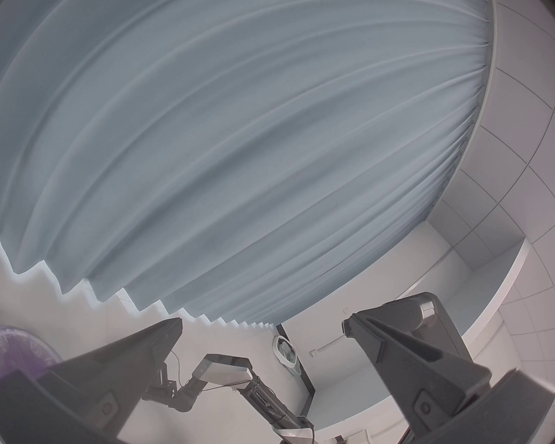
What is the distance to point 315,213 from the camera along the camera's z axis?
809 millimetres

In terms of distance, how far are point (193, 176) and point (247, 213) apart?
0.738 feet

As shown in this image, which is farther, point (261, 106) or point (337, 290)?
point (337, 290)

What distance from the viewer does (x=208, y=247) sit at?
24.17 inches

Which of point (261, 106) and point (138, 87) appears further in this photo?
point (261, 106)

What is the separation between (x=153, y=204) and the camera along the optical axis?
0.451m

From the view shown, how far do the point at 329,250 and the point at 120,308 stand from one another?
1236 mm

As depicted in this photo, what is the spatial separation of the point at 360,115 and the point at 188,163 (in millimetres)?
499

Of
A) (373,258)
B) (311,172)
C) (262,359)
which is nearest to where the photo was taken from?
(311,172)

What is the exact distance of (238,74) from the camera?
328 mm

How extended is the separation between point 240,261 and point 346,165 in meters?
0.606

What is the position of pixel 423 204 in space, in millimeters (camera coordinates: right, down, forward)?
(1507, -190, 1573)

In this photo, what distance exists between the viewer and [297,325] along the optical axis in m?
2.186

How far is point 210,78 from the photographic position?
12.36 inches

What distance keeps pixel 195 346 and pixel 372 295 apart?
2.051m

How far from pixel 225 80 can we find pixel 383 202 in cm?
108.5

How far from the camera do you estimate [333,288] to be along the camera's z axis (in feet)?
6.966

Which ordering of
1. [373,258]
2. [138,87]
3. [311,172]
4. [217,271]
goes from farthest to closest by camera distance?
1. [373,258]
2. [217,271]
3. [311,172]
4. [138,87]

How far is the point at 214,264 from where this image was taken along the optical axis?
63.7 centimetres

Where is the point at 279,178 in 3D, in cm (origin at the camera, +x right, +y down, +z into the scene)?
(0.5, -11.9, 48.3)

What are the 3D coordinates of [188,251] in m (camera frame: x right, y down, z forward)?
(-0.323, 0.107, 0.604)

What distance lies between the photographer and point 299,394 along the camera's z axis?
1.493 metres
